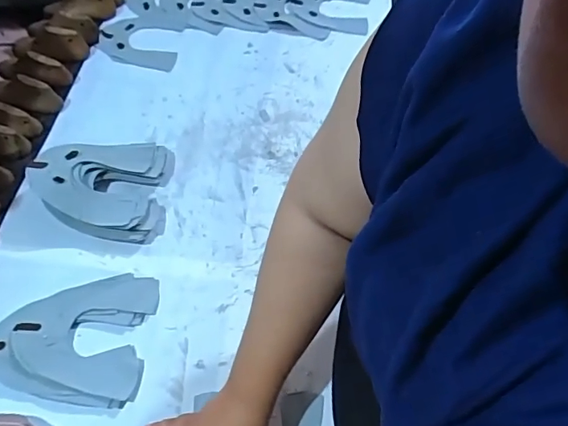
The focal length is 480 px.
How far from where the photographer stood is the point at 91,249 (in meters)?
0.723

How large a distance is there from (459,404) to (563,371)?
0.063m

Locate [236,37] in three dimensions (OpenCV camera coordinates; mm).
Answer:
(-92, -344, 949)

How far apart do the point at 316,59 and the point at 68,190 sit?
499 mm

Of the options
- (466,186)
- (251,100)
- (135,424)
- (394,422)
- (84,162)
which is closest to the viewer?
(466,186)

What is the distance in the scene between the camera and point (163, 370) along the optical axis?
2.047 feet

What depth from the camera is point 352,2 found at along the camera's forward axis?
39.63 inches

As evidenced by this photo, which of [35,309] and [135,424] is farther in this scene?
[35,309]

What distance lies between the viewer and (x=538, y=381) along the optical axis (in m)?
0.229

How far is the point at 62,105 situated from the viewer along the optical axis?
2.818ft

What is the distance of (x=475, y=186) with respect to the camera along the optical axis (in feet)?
0.776

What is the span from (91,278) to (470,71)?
598mm

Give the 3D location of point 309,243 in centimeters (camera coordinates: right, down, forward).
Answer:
(2.5, 2.9, 45.7)

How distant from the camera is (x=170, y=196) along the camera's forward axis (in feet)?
2.529

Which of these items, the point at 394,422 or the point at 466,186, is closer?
the point at 466,186

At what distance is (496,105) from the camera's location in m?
0.222

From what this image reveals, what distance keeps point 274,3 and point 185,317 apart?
2.206 feet

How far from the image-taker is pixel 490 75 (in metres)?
0.226

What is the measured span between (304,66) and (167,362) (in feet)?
1.903

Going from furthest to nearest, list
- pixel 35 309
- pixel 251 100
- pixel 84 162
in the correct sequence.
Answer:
pixel 251 100 > pixel 84 162 > pixel 35 309

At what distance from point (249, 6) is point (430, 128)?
0.839m

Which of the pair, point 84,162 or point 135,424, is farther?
point 84,162

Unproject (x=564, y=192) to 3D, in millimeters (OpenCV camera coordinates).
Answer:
(119, -9, 198)
